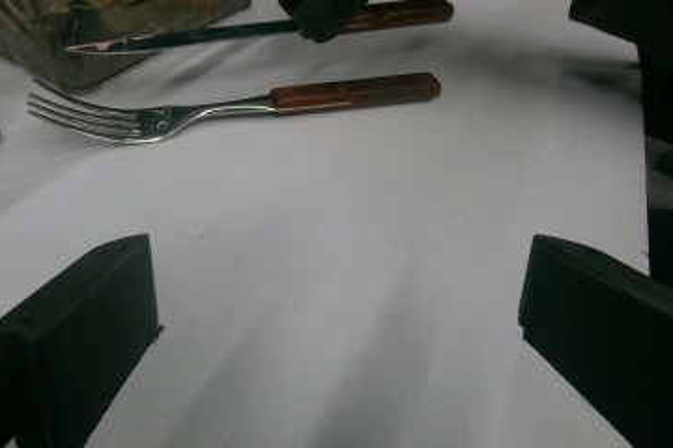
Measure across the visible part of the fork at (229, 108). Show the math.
True size ≈ 16.1 cm
Edges: (28, 112), (365, 106)
Size in pixels = √((365 − 28)² + (112 − 106)²) = 337 px
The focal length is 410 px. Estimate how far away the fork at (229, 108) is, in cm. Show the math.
Depth = focal length × true size / size in pixels = 410 × 16.1 / 337 = 19.6 cm
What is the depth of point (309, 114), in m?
0.21
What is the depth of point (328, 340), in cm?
13.2
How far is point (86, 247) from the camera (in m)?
0.14
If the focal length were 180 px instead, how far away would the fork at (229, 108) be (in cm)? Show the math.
Depth = focal length × true size / size in pixels = 180 × 16.1 / 337 = 8.6 cm
